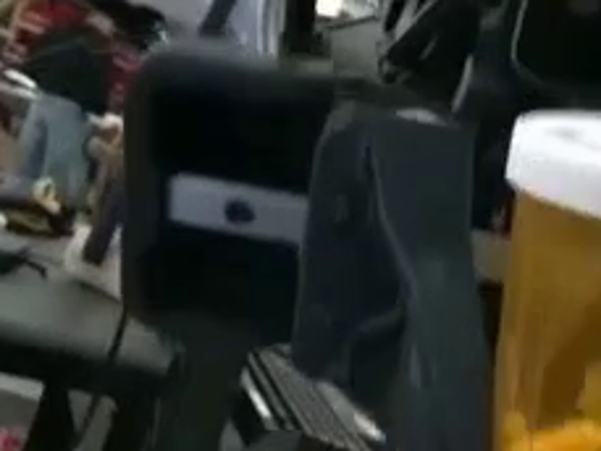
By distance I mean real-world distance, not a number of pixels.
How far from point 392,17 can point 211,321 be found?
6.38 inches

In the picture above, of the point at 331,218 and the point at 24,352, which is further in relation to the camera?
the point at 24,352

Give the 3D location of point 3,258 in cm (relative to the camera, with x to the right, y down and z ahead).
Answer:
(-31.0, 3.9, 98.7)

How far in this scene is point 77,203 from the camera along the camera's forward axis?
50.69 inches

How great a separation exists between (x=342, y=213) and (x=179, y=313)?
0.173 ft

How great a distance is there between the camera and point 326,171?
6.24 inches

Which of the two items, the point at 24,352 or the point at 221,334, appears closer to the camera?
the point at 221,334

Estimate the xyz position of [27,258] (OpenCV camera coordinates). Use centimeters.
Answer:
(-30.4, 4.1, 105.0)

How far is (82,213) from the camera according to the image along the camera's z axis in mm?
1294

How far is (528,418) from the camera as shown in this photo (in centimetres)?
9.5

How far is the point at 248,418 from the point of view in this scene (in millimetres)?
970

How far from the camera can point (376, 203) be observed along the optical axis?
0.150 meters

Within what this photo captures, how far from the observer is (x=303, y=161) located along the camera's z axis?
181 mm

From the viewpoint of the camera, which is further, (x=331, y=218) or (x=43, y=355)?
(x=43, y=355)

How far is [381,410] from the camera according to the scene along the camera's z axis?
0.150m

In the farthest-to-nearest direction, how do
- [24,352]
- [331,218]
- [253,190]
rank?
[24,352] → [253,190] → [331,218]

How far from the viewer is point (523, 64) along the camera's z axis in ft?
0.600

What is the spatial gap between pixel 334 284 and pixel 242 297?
0.117 ft

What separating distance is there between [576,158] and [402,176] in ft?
0.212

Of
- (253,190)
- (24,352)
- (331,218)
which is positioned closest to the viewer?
(331,218)

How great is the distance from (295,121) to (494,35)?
49 millimetres

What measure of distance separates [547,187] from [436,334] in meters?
0.044

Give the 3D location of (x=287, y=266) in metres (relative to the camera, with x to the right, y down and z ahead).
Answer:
(-0.002, 0.009, 0.188)
